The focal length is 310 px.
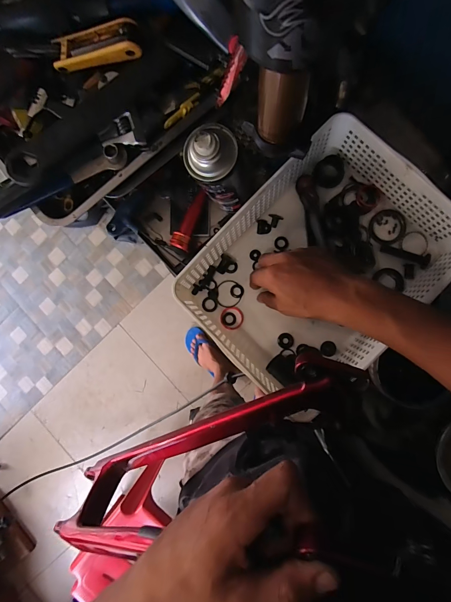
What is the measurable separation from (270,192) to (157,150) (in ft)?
0.56

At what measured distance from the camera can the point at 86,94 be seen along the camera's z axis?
421 mm

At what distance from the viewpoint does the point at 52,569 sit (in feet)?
4.83

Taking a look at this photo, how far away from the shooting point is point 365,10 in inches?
15.14

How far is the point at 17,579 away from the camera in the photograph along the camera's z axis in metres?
1.41

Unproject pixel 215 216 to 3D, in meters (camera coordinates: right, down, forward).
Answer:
(-0.016, -0.141, 0.512)

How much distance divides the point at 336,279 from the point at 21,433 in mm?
1713

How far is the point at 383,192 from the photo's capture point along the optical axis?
0.44 m

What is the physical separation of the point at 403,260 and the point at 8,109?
2.024ft

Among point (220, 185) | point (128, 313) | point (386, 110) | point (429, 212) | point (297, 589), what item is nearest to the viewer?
point (297, 589)

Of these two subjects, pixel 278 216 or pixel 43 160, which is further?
pixel 278 216

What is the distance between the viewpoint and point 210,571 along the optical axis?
0.612 feet

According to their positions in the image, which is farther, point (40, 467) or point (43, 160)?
point (40, 467)

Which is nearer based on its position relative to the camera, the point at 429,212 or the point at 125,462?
the point at 429,212

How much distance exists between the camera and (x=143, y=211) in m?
0.51

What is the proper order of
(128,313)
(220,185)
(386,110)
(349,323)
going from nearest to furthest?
(349,323), (220,185), (386,110), (128,313)

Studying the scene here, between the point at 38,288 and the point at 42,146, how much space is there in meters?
1.25

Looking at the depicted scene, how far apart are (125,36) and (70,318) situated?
1282 millimetres

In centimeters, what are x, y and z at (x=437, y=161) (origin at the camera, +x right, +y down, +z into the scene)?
(31.2, -20.5, 45.0)

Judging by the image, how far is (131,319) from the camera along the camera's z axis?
4.665 ft

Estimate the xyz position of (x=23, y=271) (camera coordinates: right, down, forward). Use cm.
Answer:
(-97.1, -14.3, 146.5)

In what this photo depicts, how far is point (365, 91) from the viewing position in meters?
0.45

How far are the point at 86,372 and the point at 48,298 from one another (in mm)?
395
